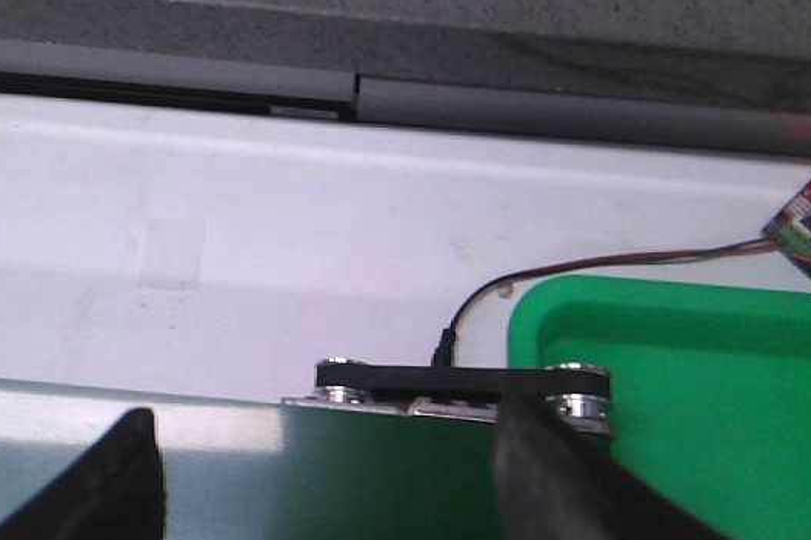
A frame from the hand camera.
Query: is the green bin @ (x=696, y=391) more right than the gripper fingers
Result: yes
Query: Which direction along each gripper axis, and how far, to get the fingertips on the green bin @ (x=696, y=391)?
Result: 173 millimetres right / 119 millimetres down / 219 millimetres forward
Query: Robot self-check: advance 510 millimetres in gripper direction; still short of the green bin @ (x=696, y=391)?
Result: no
